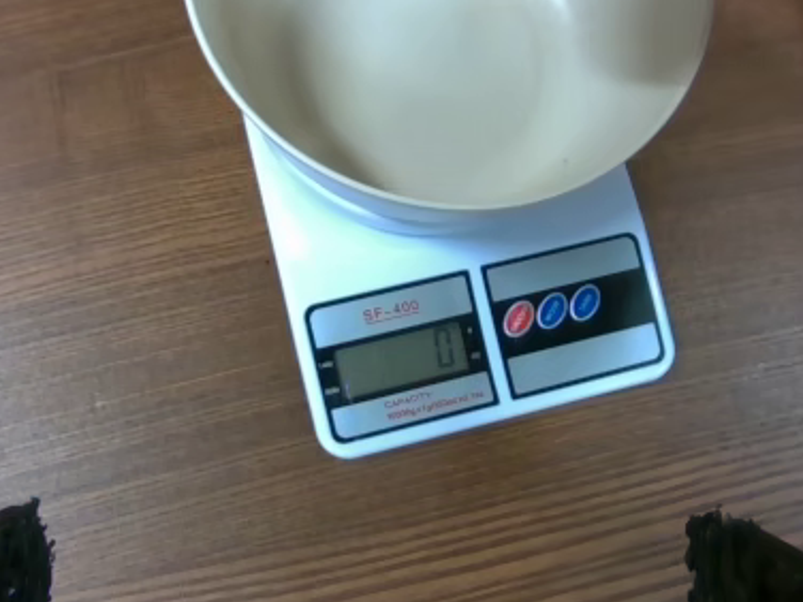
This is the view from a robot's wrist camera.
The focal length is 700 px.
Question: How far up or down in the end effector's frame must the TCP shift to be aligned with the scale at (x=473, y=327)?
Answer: Down by 5.9 centimeters.

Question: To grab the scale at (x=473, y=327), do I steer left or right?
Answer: right

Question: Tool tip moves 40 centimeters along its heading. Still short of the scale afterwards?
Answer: No.

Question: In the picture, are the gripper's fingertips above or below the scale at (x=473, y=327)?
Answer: Below.

